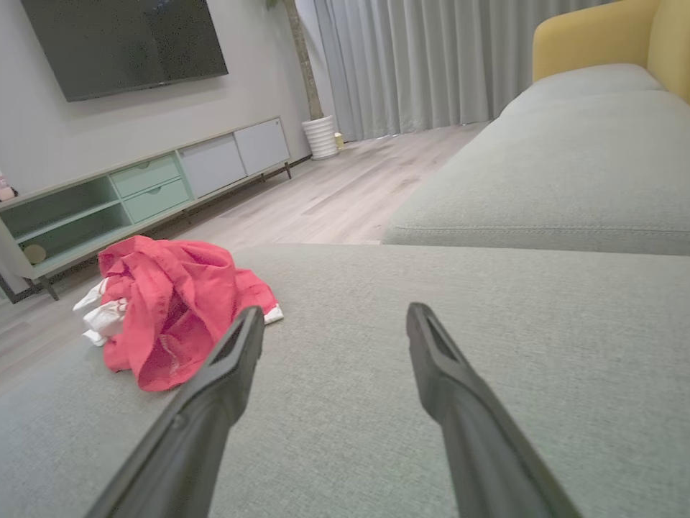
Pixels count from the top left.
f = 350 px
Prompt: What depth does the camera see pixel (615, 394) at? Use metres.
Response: The z-distance from the camera to pixel (615, 394) is 0.193m.

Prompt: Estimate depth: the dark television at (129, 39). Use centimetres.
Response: Seen from the camera, the dark television at (129, 39) lies at a depth of 218.5cm.

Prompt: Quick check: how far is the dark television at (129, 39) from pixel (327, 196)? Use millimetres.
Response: The actual distance between the dark television at (129, 39) and pixel (327, 196) is close to 1557mm.

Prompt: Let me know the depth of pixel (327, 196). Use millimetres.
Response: The distance from the camera to pixel (327, 196) is 2268mm.

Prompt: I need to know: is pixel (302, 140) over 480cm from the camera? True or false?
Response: false

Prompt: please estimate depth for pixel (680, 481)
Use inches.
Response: Pixel (680, 481) sits 5.8in from the camera.

